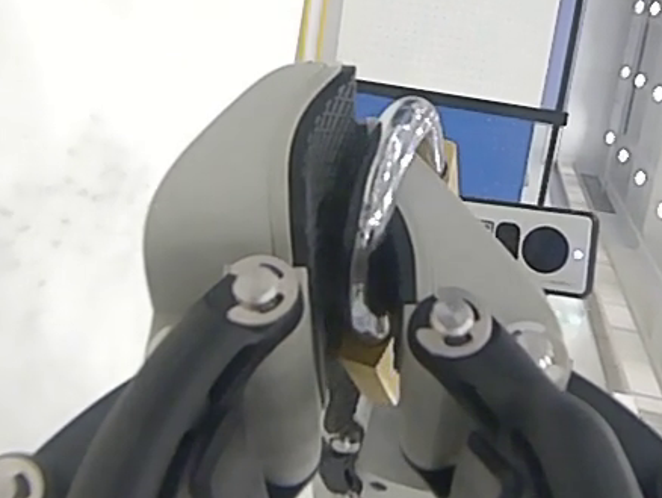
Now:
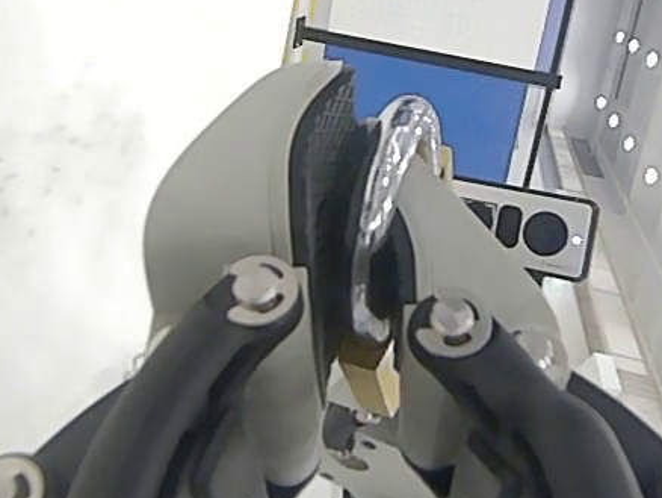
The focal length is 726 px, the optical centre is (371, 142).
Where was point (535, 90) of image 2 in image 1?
[542, 127]
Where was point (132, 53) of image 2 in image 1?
[139, 104]
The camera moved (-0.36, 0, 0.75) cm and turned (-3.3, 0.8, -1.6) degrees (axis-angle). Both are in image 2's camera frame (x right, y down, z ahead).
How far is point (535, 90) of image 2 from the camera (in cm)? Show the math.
Match in image 1: (542, 127)
Lens distortion: small
Without the rotation = (542, 127) rotated by (3.3, -0.8, 1.6) degrees = (533, 90)
Parallax in x = 533 − 535 = -2 px, too small to triangulate
Estimated depth ≈ 311.8 cm
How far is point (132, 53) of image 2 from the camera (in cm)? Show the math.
Match in image 1: (139, 104)
Lens distortion: small
Without the rotation = (139, 104) rotated by (3.3, -0.8, 1.6) degrees = (128, 55)
Parallax in x = 128 − 132 = -4 px, too small to triangulate
Estimated depth ≈ 34.1 cm
